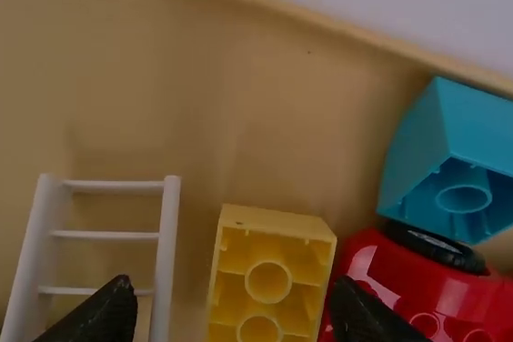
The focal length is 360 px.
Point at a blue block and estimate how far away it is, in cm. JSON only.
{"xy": [447, 182], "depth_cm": 9.5}
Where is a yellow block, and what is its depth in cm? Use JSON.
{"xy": [273, 255], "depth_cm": 9.7}
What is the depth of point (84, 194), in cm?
12.2
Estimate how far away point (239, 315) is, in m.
0.101
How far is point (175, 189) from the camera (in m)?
0.109
